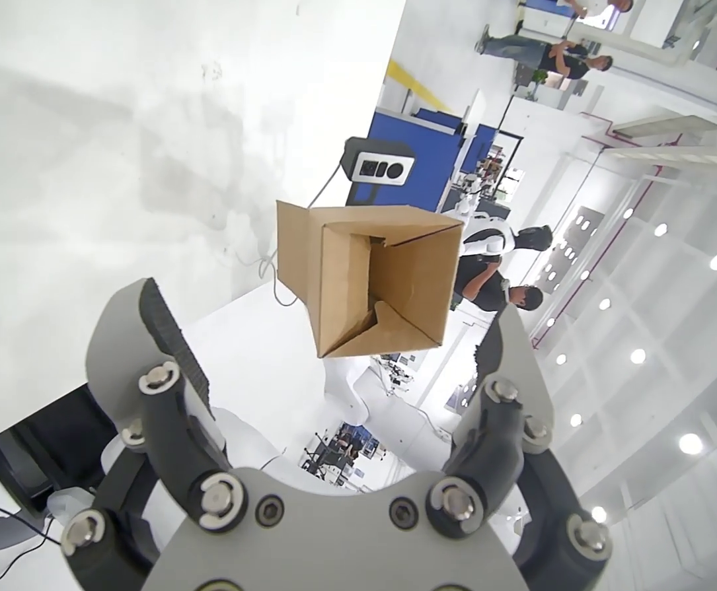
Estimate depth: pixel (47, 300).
21.6 centimeters

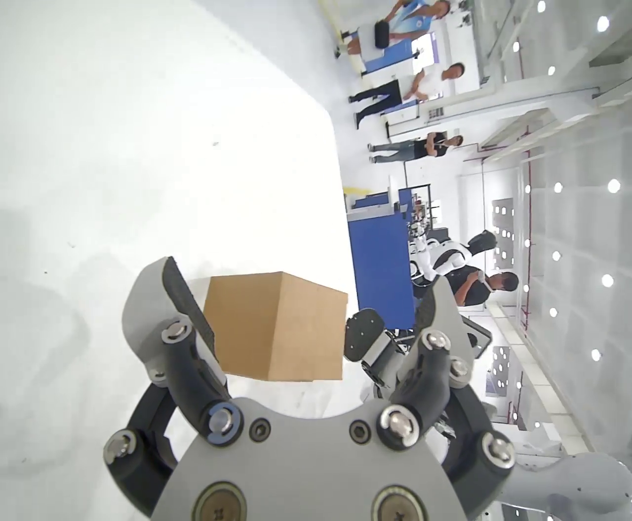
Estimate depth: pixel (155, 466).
6.1 centimeters

